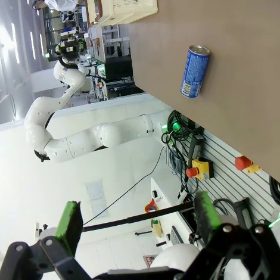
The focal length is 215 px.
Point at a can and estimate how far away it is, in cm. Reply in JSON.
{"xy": [194, 71], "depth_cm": 49.2}
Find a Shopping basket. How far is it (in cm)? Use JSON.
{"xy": [123, 6], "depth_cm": 60.8}
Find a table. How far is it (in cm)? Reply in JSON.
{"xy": [271, 66], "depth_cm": 31.1}
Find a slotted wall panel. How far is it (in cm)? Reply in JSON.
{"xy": [230, 174], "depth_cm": 72.5}
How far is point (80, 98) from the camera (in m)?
5.07
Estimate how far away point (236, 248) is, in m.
0.10
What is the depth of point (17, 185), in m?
1.92
